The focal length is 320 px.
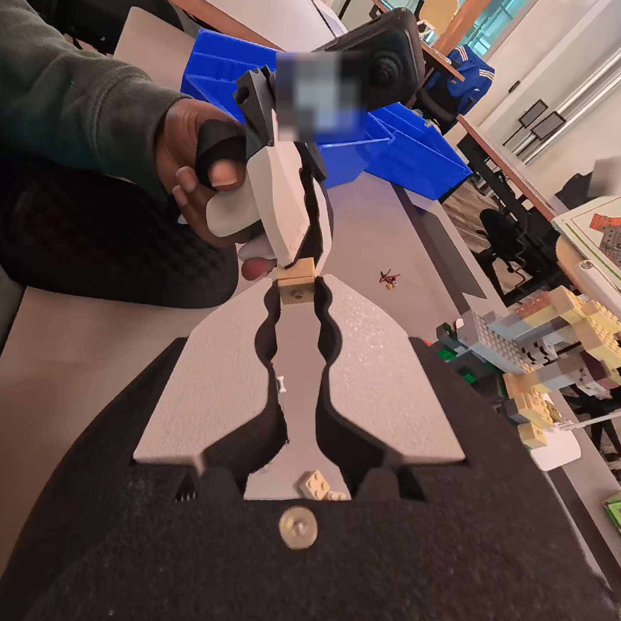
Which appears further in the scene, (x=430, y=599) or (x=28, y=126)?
(x=28, y=126)

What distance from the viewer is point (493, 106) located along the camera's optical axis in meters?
4.727

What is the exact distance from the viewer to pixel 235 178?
16.1 cm

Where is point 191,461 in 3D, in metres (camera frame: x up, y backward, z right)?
(-0.030, -0.062, -0.024)

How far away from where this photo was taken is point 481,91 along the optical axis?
3.679 m

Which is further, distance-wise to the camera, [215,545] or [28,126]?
[28,126]

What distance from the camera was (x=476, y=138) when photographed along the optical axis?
199.9 centimetres

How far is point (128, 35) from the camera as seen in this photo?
481 millimetres

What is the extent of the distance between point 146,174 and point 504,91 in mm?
6045

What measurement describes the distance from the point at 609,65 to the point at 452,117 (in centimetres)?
213.3

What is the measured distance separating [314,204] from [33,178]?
0.756 ft

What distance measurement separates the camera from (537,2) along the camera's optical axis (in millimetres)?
4346

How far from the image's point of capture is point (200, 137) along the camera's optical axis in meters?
0.167

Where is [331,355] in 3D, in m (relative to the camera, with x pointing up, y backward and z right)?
(-0.014, -0.100, 0.006)

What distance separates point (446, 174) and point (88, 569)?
0.871 meters

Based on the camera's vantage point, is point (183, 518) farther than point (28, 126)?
No

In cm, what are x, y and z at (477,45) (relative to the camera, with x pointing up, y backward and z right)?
(401.3, -486.6, 251.7)

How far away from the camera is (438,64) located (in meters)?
2.953

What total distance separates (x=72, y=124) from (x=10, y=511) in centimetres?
24.4

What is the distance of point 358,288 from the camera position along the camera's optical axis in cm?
43.0

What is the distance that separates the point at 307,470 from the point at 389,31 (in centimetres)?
29.3
